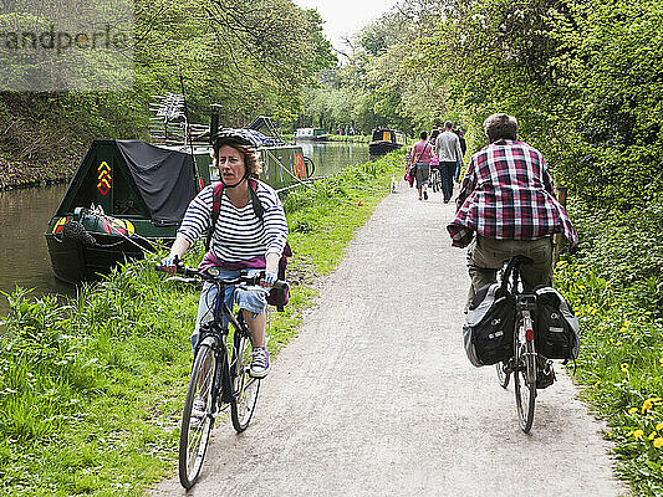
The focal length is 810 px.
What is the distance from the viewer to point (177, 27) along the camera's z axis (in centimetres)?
3525

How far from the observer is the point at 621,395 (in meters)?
5.61

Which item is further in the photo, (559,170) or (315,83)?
(315,83)

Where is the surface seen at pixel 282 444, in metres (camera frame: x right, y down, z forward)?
(-0.31, 1.25, 5.16)

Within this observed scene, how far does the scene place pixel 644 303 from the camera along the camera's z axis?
294 inches

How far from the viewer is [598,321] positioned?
740 cm

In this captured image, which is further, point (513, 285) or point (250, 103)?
point (250, 103)

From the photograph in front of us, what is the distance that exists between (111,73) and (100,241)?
2209 cm

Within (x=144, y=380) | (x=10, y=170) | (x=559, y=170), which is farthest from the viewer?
(x=10, y=170)

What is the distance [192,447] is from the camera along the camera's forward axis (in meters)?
4.52

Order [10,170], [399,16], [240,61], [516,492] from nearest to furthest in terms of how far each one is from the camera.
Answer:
[516,492]
[10,170]
[240,61]
[399,16]

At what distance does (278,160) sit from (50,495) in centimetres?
1619

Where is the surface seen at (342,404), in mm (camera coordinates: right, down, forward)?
(82, 1141, 5896)

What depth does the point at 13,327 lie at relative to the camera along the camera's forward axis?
7.06 meters

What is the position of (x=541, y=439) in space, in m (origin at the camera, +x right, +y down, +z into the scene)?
(1.34, 1.22, 5.16)

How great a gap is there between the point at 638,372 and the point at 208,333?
3195 millimetres

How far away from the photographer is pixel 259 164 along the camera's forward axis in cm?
515

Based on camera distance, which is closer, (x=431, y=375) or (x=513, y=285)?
(x=513, y=285)

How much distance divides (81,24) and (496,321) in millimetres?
30075

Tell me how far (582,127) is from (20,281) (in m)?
9.40

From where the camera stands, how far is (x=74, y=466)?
190 inches

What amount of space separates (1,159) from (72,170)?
12.2 feet

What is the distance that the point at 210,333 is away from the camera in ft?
15.2
